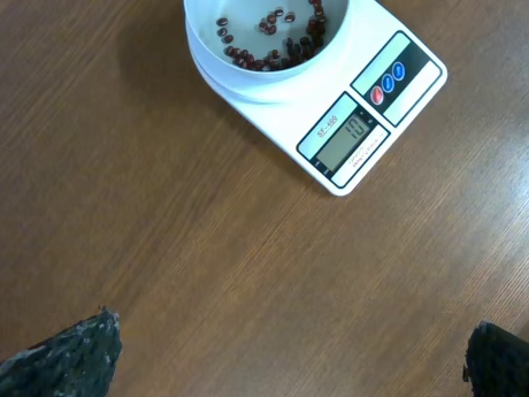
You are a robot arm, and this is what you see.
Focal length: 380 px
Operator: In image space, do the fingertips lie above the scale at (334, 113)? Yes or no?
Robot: No
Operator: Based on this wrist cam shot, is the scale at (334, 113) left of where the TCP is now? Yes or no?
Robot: No
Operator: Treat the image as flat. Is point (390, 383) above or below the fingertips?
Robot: Below
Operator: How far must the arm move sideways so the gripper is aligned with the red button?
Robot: 6.8 centimetres to the right
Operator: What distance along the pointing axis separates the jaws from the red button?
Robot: 26.8 centimetres
